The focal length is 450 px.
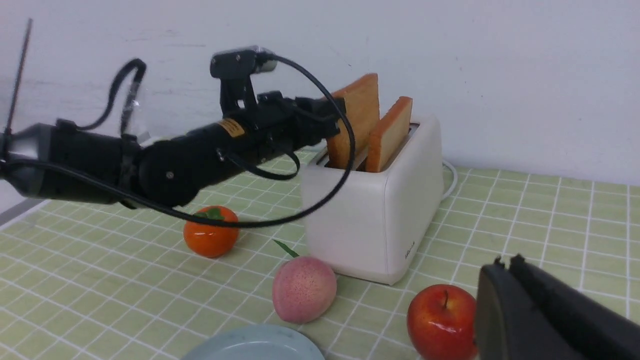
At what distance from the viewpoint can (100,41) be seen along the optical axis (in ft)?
3.67

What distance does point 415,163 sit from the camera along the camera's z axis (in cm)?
56.1

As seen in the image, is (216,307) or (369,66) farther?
(369,66)

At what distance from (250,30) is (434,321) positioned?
0.69 meters

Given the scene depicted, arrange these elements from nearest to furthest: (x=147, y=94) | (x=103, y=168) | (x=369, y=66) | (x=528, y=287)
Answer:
1. (x=528, y=287)
2. (x=103, y=168)
3. (x=369, y=66)
4. (x=147, y=94)

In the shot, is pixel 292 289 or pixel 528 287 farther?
pixel 292 289

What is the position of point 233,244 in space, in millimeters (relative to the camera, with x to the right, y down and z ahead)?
(-154, 91, 727)

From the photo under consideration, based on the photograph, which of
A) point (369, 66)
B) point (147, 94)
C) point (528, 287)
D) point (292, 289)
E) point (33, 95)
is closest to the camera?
point (528, 287)

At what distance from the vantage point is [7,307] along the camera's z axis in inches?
26.80

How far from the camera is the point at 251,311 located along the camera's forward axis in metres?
0.59

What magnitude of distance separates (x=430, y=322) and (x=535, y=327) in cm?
38.5

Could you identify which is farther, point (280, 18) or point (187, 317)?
point (280, 18)

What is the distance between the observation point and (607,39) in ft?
2.10

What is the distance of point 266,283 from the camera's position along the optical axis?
63.4 cm

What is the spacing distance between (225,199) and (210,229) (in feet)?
0.65

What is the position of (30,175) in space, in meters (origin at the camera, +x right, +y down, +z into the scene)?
(-0.222, -0.010, 0.338)

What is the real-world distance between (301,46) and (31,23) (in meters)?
0.79

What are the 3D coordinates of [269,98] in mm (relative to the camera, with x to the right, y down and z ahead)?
(-63, -94, 473)

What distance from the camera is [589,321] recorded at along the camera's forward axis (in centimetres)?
8.4

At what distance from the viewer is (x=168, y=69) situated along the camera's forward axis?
1.06 metres

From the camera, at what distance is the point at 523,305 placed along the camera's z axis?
0.297 ft

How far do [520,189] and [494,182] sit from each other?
0.146 ft

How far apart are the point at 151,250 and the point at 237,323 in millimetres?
258
